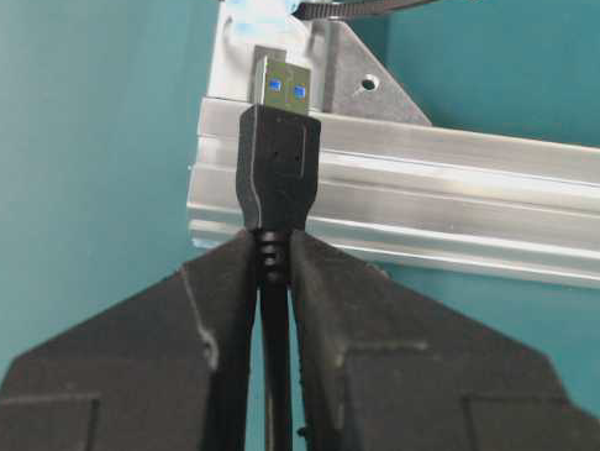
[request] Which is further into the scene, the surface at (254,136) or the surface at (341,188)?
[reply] the surface at (341,188)
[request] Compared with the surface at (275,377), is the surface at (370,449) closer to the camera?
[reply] yes
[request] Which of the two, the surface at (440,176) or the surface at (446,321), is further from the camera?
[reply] The surface at (440,176) lies farther out.
